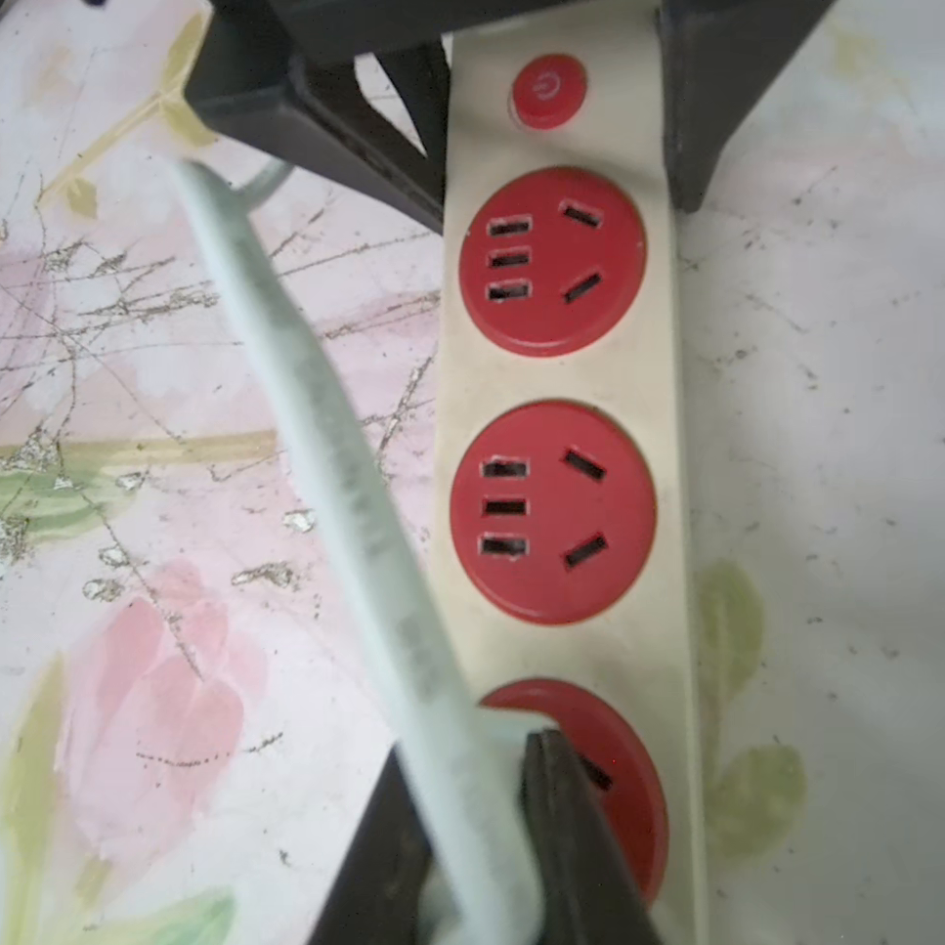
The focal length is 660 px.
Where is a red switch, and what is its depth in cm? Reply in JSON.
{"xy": [548, 91], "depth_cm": 13.8}
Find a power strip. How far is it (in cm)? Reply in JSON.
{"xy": [561, 490], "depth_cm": 11.2}
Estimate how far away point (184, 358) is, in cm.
20.0
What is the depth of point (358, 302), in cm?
18.3
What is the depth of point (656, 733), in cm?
10.2
